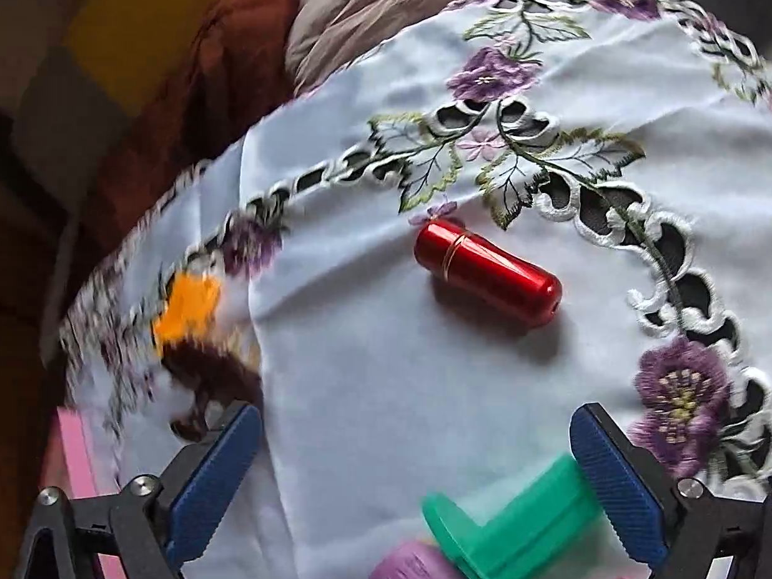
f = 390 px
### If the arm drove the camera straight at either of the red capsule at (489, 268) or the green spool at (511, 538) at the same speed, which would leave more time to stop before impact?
The red capsule

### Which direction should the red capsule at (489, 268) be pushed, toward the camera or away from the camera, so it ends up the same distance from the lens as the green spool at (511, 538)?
Toward the camera

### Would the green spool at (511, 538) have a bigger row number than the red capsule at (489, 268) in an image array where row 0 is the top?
Yes

